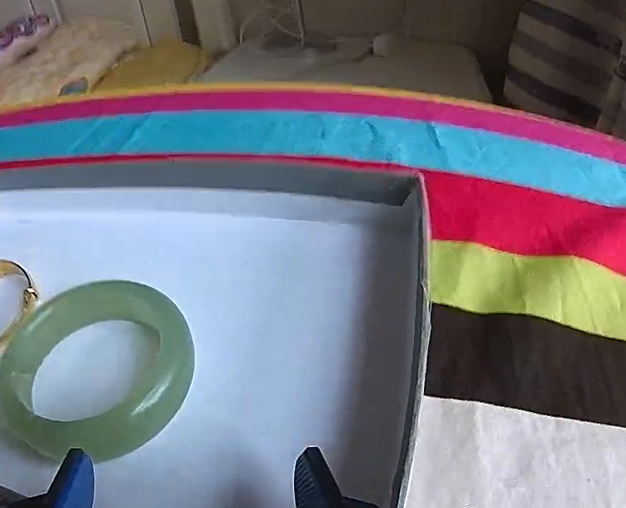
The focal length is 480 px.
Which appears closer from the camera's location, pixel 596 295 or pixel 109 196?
pixel 596 295

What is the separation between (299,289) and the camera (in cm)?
20.0

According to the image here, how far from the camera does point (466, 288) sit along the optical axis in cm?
20.4

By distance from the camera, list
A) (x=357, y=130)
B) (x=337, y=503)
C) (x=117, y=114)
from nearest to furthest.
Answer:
1. (x=337, y=503)
2. (x=357, y=130)
3. (x=117, y=114)

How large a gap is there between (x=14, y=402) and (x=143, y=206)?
0.438 feet

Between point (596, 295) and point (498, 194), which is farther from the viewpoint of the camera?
point (498, 194)

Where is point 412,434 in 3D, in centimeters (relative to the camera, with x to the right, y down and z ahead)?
(2.8, 4.6, 11.8)

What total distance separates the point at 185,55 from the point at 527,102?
686 mm

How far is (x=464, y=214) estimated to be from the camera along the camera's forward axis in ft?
0.803

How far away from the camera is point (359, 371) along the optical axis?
16.8 cm

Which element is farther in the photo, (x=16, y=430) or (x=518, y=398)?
(x=518, y=398)

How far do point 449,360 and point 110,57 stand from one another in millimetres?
1016

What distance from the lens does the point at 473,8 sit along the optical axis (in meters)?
0.897

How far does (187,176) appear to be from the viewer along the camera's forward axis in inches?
9.20

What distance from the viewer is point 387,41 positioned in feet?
2.792

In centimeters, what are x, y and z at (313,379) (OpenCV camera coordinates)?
(0.1, 4.4, 16.6)

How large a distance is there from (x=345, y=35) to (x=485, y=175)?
32.69 inches

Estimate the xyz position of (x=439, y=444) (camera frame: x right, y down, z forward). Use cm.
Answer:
(4.5, 6.1, 14.9)

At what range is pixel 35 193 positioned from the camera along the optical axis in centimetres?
25.1

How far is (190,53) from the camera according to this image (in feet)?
3.161

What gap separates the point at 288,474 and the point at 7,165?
33.1 cm

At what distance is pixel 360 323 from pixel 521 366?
6.8 cm

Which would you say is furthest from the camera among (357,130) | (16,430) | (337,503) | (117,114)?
(117,114)
